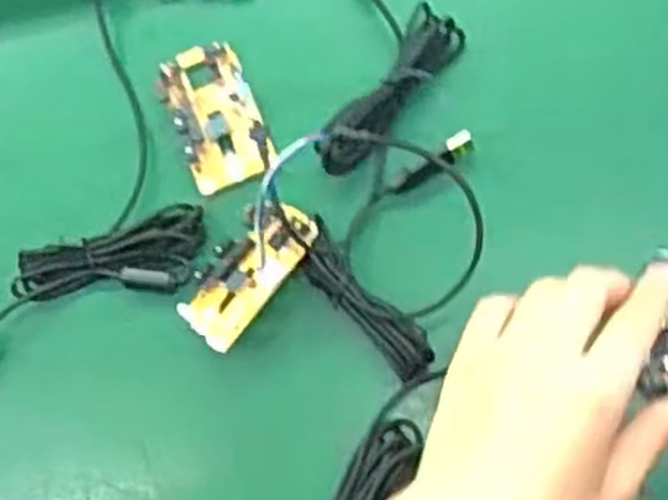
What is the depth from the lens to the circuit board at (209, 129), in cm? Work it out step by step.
Opposite edges: (189, 48), (242, 184)
True size across the view ≈ 7.8 cm
Apparent size = √((242 - 189)² + (184 - 48)²) = 146 px
Focal length ≈ 900 px
Depth = focal length · true size / apparent size = 900 · 7.8 / 146 = 48.1 cm
